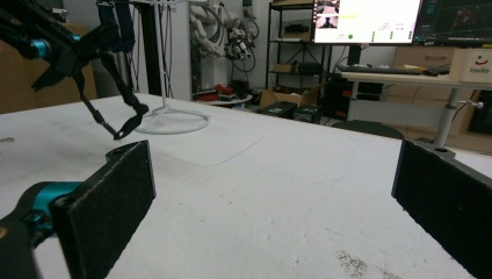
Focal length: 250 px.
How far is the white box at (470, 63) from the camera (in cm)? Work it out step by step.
True size ~ 14.5 cm
Endpoints: (470, 49), (470, 81)
Size in pixels = 81 - 49 = 32 px
Distance = focal length * true size / size in pixels = 250 * 14.5 / 32 = 113.3 cm
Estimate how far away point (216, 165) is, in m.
0.296
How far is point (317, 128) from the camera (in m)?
0.435
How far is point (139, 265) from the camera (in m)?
0.162
